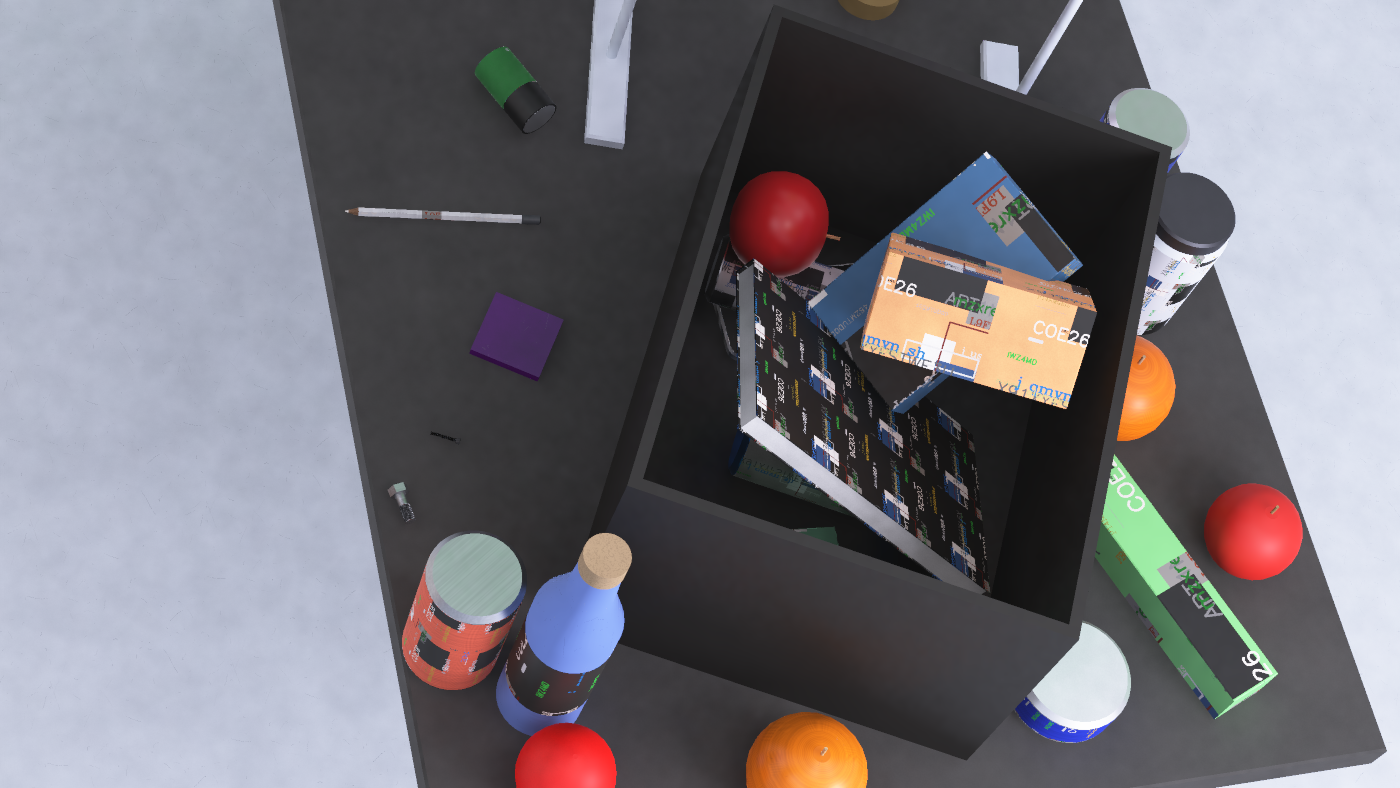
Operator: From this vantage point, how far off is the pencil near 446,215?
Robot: Roughly 1.89 m.
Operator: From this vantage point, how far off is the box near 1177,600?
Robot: Roughly 1.84 m.
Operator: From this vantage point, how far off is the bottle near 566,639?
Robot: Roughly 1.59 m.
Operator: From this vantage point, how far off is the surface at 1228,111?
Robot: Roughly 3.03 m.
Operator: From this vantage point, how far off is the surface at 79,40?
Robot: Roughly 2.70 m.
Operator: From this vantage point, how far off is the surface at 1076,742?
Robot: Roughly 1.81 m.
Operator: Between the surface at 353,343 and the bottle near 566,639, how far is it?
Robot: Roughly 0.35 m.
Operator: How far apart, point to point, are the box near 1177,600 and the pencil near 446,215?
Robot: Roughly 0.61 m.
